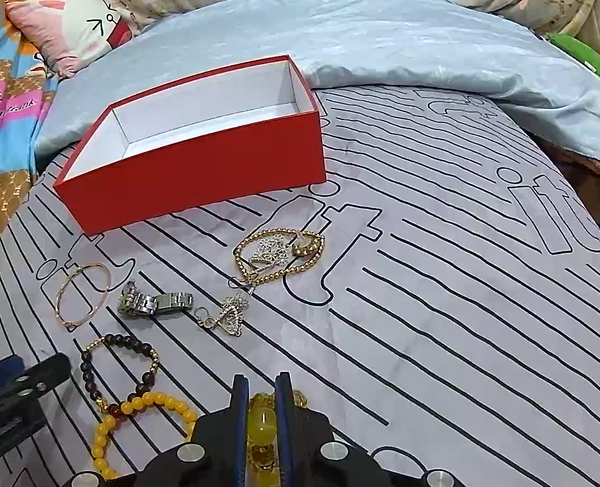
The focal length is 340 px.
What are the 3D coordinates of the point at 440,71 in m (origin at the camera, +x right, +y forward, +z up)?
(0.194, 0.399, 0.241)

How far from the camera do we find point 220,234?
10.08 inches

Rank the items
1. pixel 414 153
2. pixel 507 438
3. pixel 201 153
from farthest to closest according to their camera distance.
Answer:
pixel 414 153
pixel 201 153
pixel 507 438

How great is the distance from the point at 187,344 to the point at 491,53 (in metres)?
0.652

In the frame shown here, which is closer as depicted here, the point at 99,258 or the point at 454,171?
the point at 99,258

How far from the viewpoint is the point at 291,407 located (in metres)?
0.092

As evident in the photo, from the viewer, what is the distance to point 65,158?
42.6 centimetres

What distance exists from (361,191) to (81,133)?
0.426 metres

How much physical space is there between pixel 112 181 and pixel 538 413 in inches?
13.20

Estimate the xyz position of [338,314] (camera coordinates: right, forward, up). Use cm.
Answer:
(2.3, 20.1, -4.2)

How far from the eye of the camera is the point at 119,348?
7.86 inches

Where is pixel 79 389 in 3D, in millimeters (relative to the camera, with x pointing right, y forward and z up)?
(-147, 180, -93)

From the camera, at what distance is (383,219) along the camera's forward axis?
0.815ft

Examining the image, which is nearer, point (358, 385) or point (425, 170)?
point (358, 385)

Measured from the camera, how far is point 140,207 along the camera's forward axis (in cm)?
26.9

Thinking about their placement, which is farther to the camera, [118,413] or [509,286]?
[509,286]

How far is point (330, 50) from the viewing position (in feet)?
1.461

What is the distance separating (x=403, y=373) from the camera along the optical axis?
172 mm

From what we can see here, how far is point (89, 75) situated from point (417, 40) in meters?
0.711

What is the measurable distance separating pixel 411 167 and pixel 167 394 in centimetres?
26.1

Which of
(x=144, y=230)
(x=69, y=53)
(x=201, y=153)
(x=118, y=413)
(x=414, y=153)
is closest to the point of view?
(x=118, y=413)

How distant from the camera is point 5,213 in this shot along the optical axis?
1.281 feet

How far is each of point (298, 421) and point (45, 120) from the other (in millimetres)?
690
